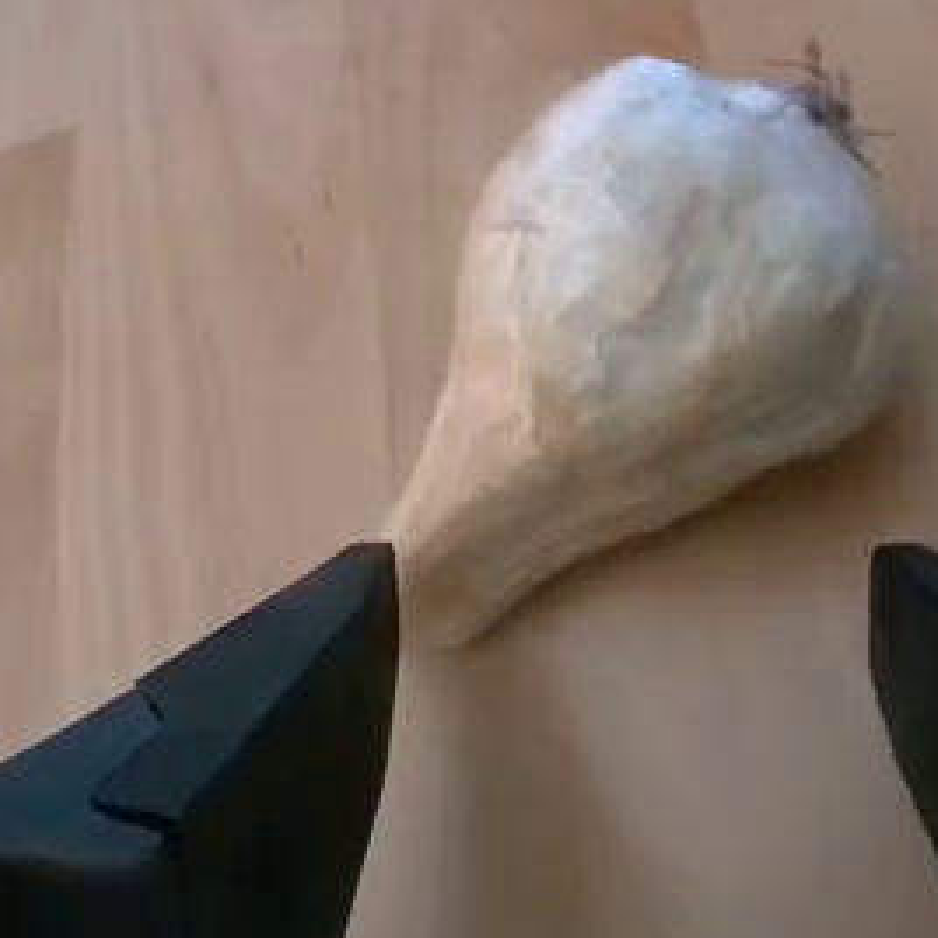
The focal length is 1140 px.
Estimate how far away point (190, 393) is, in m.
0.144
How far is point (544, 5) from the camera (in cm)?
15.2
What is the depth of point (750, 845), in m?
0.104
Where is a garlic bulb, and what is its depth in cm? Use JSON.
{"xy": [684, 302], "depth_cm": 9.8}
